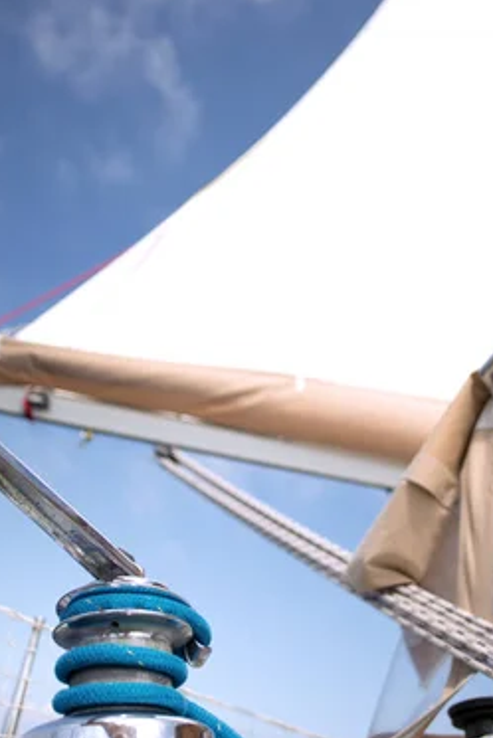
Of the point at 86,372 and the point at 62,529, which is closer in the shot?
the point at 62,529

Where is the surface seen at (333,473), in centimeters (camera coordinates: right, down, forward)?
(25, 31, 222)

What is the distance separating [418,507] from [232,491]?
834 mm

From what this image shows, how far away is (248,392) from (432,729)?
1096 millimetres

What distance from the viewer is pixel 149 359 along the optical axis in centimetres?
237

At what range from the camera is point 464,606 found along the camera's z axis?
1.13 metres

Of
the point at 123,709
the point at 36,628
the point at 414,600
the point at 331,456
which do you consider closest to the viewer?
the point at 123,709

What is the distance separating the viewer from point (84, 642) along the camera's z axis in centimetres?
53

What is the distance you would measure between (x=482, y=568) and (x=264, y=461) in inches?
46.2

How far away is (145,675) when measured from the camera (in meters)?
0.51

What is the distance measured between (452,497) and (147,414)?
1.25 meters

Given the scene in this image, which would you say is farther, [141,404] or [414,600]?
[141,404]

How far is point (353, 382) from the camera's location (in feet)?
7.93

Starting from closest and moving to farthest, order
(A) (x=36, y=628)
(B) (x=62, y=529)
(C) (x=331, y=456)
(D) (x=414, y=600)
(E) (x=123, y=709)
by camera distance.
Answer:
(E) (x=123, y=709) < (B) (x=62, y=529) < (D) (x=414, y=600) < (A) (x=36, y=628) < (C) (x=331, y=456)

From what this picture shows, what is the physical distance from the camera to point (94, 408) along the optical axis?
7.83 ft

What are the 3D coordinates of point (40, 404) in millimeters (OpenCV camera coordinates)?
(-646, 113, 2395)

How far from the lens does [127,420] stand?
2.34 meters

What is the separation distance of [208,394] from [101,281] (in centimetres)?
101

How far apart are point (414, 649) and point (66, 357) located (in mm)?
1442

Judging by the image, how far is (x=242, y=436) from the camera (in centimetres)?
227

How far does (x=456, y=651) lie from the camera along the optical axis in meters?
0.98

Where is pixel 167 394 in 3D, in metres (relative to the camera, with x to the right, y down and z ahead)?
(-0.23, 0.08, 2.26)

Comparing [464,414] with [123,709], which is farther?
[464,414]
